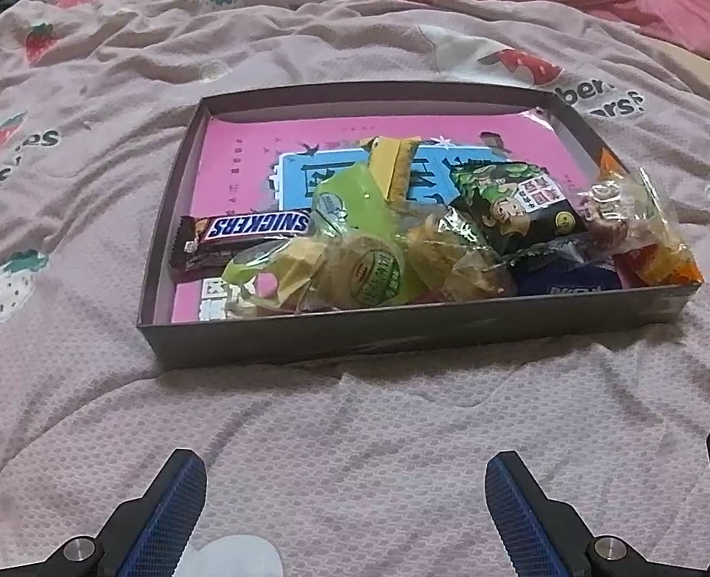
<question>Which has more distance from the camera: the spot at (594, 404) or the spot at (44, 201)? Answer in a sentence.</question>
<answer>The spot at (44, 201) is deeper.</answer>
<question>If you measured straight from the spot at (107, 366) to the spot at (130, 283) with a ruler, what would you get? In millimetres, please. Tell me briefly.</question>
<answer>Somewhere around 54 millimetres.</answer>
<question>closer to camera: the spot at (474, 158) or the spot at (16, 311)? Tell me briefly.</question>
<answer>The spot at (16, 311), by the look of it.</answer>
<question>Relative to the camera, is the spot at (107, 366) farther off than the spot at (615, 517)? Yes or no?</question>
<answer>yes</answer>
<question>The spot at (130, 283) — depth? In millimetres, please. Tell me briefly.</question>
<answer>Depth: 231 millimetres.</answer>
